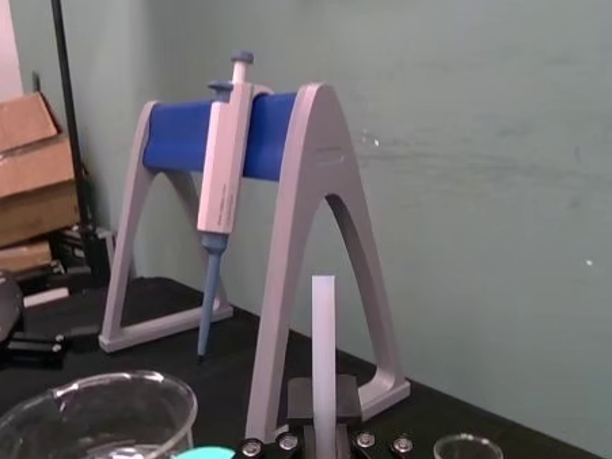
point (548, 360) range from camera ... 692 millimeters
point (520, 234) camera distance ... 685 millimeters
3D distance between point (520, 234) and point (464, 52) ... 245 millimeters
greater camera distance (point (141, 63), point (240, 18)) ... point (141, 63)
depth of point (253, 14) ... 991 millimeters
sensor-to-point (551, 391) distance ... 699 millimeters
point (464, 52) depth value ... 688 millimeters
